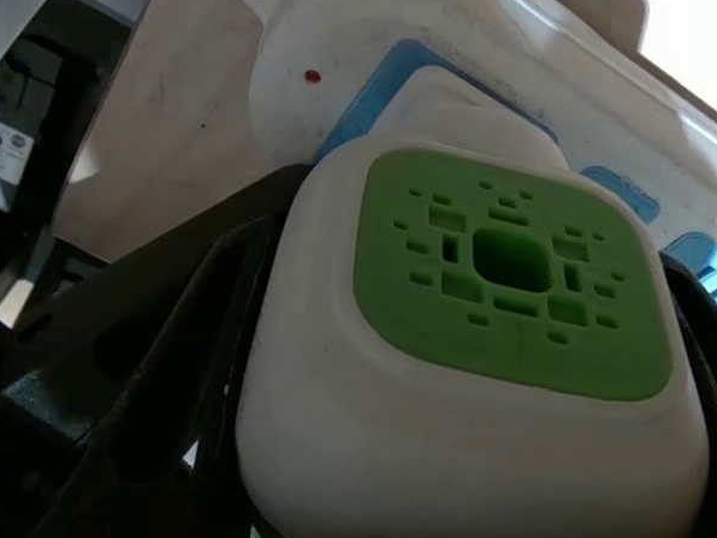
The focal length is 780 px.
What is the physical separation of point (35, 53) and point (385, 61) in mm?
703

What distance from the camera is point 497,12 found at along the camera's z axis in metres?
0.138

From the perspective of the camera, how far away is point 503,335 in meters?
0.080

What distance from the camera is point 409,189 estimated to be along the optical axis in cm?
9.2

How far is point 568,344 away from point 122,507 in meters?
0.047

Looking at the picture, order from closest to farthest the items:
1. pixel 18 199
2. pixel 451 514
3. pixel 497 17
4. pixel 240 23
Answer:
pixel 451 514, pixel 497 17, pixel 240 23, pixel 18 199

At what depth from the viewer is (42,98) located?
2.552 ft

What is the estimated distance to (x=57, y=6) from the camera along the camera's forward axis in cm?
68.7

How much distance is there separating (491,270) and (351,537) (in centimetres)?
3.5

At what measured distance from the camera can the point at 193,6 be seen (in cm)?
16.3

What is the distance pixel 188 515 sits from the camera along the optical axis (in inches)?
2.75

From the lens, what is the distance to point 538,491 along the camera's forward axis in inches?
2.91

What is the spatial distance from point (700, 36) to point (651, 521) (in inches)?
4.84

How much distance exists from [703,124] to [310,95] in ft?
0.247

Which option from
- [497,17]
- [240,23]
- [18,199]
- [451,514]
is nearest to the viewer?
[451,514]

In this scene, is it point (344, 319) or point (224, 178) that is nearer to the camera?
point (344, 319)

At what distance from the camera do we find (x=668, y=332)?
0.277 ft

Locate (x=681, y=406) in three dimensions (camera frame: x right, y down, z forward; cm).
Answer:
(3.4, 1.4, 7.9)

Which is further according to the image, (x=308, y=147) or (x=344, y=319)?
(x=308, y=147)

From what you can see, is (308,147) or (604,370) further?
(308,147)

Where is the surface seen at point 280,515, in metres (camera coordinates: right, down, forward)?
(-0.008, 0.025, 0.078)

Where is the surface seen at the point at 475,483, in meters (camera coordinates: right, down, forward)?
(0.011, 0.021, 0.074)

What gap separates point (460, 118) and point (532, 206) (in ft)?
0.120
